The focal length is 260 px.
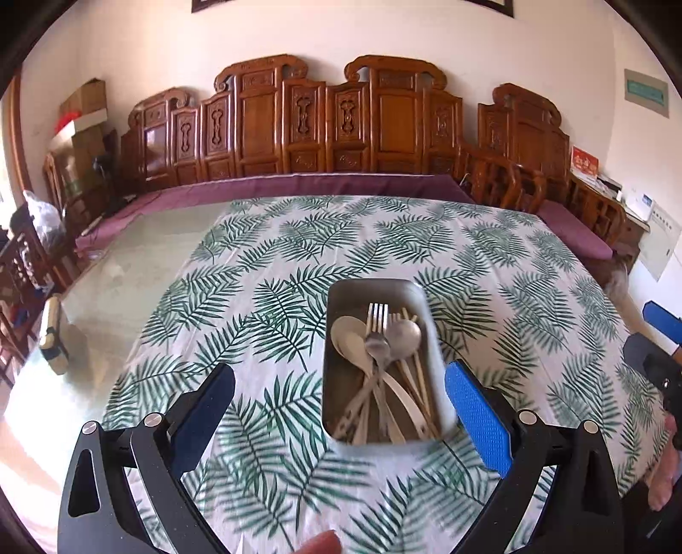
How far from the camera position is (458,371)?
10.0cm

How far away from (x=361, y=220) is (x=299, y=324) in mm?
316

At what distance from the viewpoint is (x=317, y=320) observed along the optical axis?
35.2cm

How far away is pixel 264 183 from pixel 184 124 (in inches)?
27.88

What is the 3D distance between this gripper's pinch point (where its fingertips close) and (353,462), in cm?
15.5

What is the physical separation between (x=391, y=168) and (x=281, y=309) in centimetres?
107.7

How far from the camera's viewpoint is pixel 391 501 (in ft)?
0.593

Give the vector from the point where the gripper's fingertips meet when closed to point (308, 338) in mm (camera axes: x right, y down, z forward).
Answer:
(-41, 27, 199)

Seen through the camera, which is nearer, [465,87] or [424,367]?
[424,367]

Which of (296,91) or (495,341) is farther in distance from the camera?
(296,91)

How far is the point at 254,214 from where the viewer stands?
0.602m

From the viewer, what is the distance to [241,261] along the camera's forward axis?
45.4 centimetres

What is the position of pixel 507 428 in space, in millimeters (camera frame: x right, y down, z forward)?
(53, 43, 62)

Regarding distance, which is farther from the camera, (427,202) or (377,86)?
(377,86)

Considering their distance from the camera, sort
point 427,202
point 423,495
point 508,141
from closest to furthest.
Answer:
point 423,495, point 427,202, point 508,141

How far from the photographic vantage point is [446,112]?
1.014m

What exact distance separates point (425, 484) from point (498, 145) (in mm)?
1505

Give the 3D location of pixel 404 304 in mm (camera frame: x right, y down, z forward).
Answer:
(88, 19, 352)

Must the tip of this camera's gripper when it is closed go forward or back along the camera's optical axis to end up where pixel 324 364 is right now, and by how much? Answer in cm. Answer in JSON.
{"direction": "forward", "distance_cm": 10.9}

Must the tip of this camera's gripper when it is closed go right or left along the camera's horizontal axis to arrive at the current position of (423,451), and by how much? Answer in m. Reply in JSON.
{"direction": "right", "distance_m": 0.082}

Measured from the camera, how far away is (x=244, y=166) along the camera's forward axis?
3.934 ft

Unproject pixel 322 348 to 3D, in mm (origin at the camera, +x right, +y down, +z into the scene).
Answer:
(-22, 72, 318)

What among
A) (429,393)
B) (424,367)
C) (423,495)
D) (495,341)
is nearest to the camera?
(423,495)

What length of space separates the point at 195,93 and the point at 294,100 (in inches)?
24.06

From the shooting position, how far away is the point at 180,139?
1.110 m

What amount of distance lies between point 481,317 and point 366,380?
0.209 meters

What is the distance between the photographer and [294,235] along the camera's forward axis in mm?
520
